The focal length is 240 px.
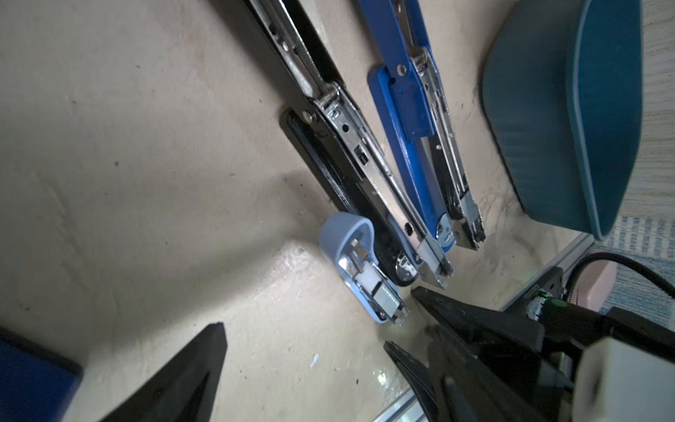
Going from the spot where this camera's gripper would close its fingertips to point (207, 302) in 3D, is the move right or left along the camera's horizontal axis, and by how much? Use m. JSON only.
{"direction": "left", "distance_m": 0.058}

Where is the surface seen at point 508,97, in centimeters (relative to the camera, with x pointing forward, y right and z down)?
(19.3, 15.1, -8.1)

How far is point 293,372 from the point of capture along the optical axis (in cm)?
15.0

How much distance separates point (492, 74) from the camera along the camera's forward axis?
0.199 metres

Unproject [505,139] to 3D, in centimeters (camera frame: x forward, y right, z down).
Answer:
(22.2, 17.1, -5.6)

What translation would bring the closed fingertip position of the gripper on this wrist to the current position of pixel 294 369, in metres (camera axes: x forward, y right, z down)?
(0.056, -0.018, 0.048)

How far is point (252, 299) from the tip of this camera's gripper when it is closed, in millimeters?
53

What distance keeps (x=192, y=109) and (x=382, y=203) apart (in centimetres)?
10.4

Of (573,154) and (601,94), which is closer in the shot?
(573,154)

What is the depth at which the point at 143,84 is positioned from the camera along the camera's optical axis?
9.6 cm

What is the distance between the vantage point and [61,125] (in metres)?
0.086

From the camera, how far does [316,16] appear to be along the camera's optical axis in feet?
0.426

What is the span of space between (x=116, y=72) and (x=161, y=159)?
33 millimetres

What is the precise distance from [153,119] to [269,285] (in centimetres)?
9.4

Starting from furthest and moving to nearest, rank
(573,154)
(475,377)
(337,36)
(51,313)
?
(573,154), (337,36), (51,313), (475,377)

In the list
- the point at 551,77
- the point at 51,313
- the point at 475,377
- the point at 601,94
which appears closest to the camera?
the point at 475,377

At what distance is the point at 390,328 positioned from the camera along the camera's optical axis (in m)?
0.192

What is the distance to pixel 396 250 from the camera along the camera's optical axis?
0.562 ft

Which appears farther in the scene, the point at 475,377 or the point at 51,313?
the point at 51,313

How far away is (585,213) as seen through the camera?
0.225 metres

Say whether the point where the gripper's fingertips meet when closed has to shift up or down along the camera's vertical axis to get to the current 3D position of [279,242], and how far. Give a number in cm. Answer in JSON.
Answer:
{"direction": "up", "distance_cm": 3.0}

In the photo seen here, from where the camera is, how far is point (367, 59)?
0.151 m

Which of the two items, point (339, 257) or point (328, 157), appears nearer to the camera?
point (339, 257)

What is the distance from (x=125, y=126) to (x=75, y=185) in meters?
0.028

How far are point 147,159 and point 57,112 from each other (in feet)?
0.097

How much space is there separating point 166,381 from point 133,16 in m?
0.123

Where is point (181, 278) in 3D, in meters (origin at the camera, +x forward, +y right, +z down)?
(0.112, -0.067, 0.033)
